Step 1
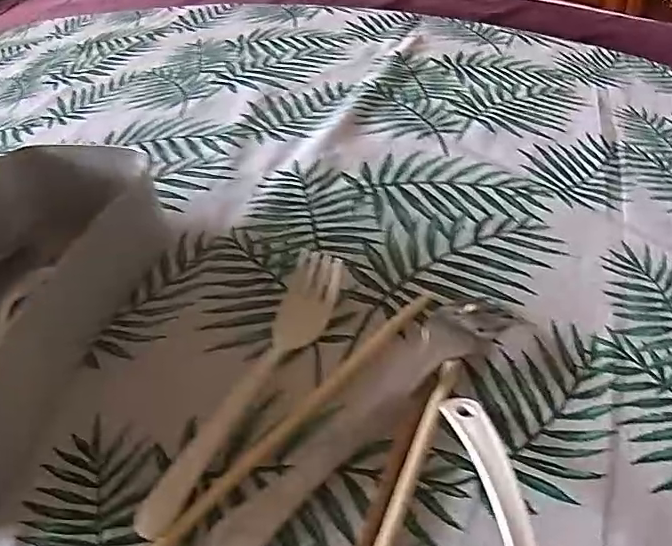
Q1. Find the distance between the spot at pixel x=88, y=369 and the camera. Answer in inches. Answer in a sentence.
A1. The camera sees the spot at pixel x=88, y=369 at a depth of 10.9 in.

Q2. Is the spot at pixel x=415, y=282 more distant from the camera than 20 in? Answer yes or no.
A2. No

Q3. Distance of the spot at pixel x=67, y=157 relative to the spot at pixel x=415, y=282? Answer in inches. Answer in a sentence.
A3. The distance of the spot at pixel x=415, y=282 from the spot at pixel x=67, y=157 is about 8.4 in.

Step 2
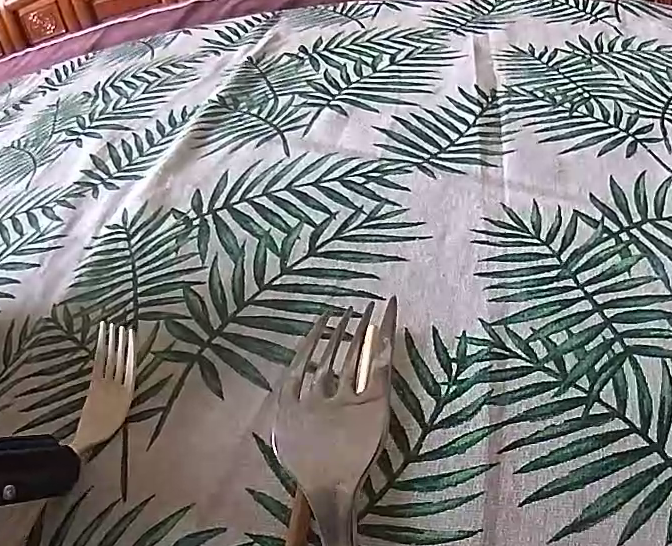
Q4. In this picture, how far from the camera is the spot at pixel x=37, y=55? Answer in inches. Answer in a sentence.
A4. Relative to the camera, the spot at pixel x=37, y=55 sits at a depth of 47.8 in.

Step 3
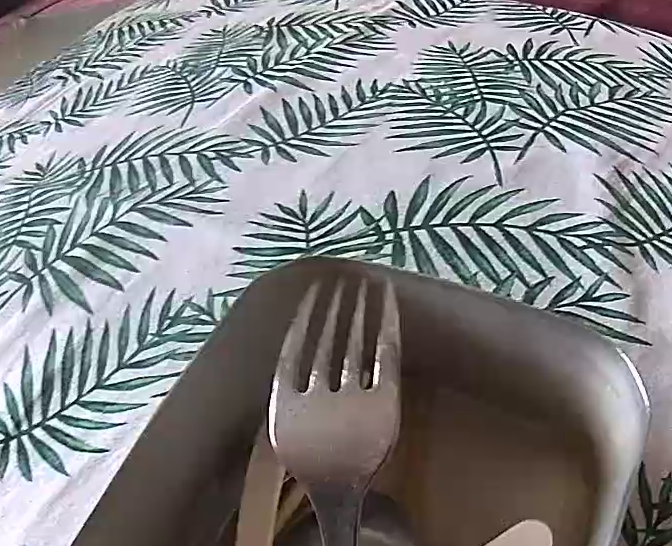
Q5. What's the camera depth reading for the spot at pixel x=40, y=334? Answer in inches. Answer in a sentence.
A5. From the lens, the spot at pixel x=40, y=334 is about 10.6 in away.

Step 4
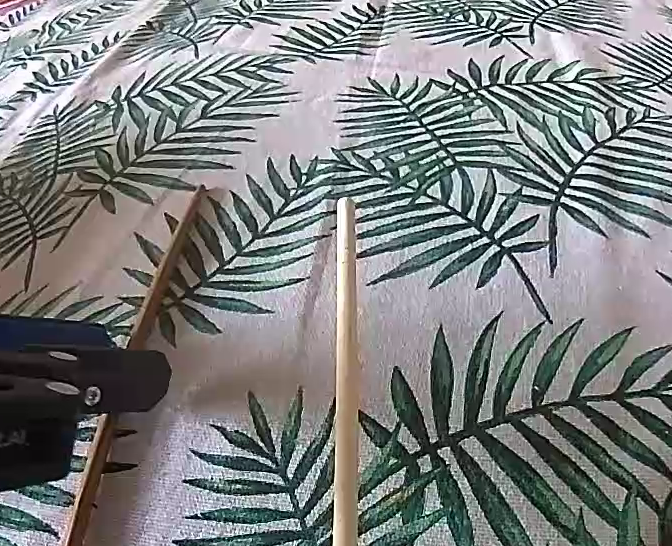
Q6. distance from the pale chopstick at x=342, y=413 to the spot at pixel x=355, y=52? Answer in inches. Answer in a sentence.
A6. The vector from the pale chopstick at x=342, y=413 to the spot at pixel x=355, y=52 has a length of 10.7 in.

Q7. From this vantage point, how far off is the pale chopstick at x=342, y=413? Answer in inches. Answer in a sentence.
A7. The estimated depth of the pale chopstick at x=342, y=413 from the camera is 5.6 in.

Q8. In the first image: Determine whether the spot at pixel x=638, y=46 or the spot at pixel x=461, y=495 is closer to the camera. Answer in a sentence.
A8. Comparing the spot at pixel x=638, y=46 and the spot at pixel x=461, y=495, the smaller distance from the camera belongs to the spot at pixel x=461, y=495.

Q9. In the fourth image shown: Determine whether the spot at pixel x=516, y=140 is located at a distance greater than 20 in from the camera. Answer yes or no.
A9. No

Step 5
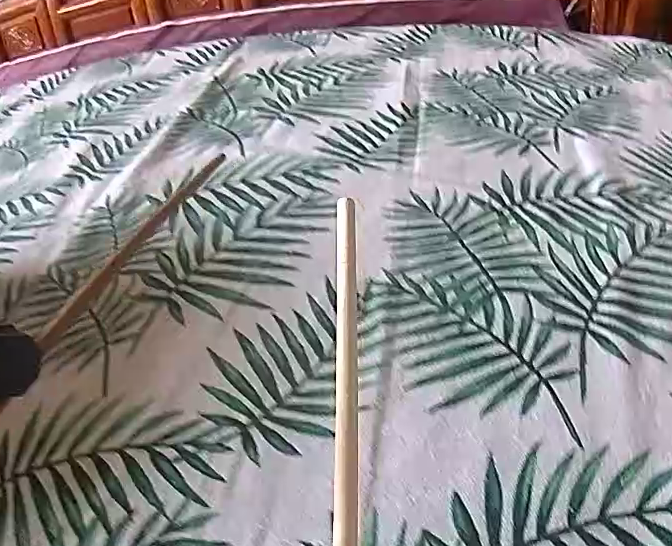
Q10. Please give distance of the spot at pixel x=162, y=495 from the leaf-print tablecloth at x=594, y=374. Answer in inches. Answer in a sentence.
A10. From the spot at pixel x=162, y=495 to the leaf-print tablecloth at x=594, y=374 it is 7.2 in.

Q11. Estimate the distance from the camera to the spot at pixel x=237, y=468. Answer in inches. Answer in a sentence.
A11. As far as I can tell, the spot at pixel x=237, y=468 is 8.9 in from the camera.

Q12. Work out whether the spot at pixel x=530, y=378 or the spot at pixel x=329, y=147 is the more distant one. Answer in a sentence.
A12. In terms of distance to the camera, between the spot at pixel x=530, y=378 and the spot at pixel x=329, y=147 the larger belongs to the spot at pixel x=329, y=147.

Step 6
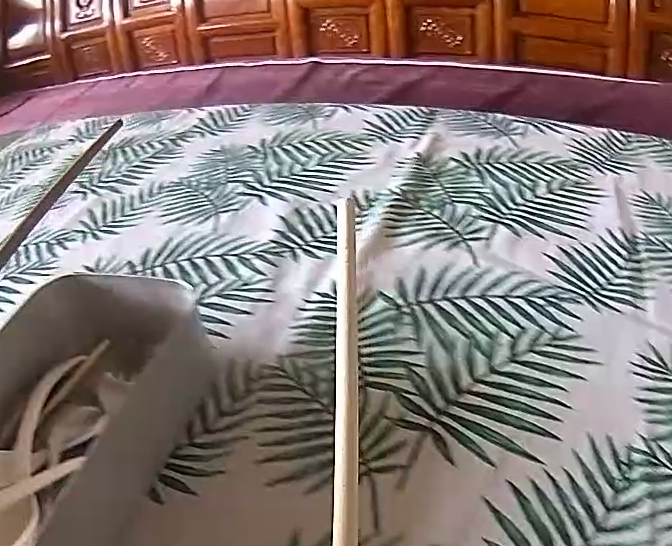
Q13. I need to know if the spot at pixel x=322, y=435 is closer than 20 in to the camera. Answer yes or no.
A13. Yes

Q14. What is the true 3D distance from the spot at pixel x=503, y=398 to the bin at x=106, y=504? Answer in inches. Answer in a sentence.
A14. A straight line from the spot at pixel x=503, y=398 to the bin at x=106, y=504 would be 8.1 in long.

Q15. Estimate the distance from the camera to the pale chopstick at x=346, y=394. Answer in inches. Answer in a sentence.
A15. From the lens, the pale chopstick at x=346, y=394 is about 5.8 in away.

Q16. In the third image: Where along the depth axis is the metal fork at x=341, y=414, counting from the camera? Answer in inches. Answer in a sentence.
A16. The camera is separated from the metal fork at x=341, y=414 by 5.6 in.

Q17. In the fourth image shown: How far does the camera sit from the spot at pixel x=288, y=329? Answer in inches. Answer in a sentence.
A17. The camera is separated from the spot at pixel x=288, y=329 by 7.9 in.

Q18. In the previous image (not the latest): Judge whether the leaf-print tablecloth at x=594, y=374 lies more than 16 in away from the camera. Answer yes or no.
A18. No

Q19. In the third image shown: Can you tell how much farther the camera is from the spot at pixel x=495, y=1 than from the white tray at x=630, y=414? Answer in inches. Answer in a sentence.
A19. Seen from the camera, the spot at pixel x=495, y=1 lies further off than the white tray at x=630, y=414 by about 13.7 in.

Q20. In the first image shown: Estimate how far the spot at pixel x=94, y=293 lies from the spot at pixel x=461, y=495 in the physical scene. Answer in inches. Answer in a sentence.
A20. The distance separating the spot at pixel x=461, y=495 and the spot at pixel x=94, y=293 is roughly 7.5 in.

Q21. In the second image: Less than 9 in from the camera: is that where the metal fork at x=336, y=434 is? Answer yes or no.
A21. Yes

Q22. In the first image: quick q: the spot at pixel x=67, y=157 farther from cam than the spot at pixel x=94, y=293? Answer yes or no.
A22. Yes

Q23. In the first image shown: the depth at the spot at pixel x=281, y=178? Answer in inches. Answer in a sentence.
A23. As far as I can tell, the spot at pixel x=281, y=178 is 15.0 in from the camera.

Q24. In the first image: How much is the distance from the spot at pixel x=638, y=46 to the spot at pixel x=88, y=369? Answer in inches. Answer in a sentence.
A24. A straight line from the spot at pixel x=638, y=46 to the spot at pixel x=88, y=369 would be 38.5 in long.

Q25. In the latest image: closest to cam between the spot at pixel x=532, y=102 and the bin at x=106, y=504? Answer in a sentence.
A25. Weighing the spot at pixel x=532, y=102 against the bin at x=106, y=504 for camera distance, the nearer is the bin at x=106, y=504.

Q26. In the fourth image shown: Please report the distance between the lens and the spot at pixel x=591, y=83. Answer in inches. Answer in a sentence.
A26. Measured from the camera, the spot at pixel x=591, y=83 is 12.2 in away.

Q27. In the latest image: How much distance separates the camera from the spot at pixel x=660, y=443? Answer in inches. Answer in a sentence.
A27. The camera is separated from the spot at pixel x=660, y=443 by 10.9 in.

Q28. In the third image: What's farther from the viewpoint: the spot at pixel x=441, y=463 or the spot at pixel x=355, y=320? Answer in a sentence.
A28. Of the two, the spot at pixel x=441, y=463 and the spot at pixel x=355, y=320, the farther is the spot at pixel x=441, y=463.

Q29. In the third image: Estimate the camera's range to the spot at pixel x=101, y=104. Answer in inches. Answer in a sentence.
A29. The spot at pixel x=101, y=104 appears at a camera distance of 17.6 in.

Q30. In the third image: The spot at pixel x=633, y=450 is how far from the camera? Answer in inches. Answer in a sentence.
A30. From where the picture was taken, the spot at pixel x=633, y=450 is about 5.4 in away.

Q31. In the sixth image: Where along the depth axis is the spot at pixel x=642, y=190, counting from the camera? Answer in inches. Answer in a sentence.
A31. From the lens, the spot at pixel x=642, y=190 is about 19.3 in away.

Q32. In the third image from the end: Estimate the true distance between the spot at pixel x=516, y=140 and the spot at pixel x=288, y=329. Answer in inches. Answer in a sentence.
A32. The 3D distance between the spot at pixel x=516, y=140 and the spot at pixel x=288, y=329 comes to 5.7 in.

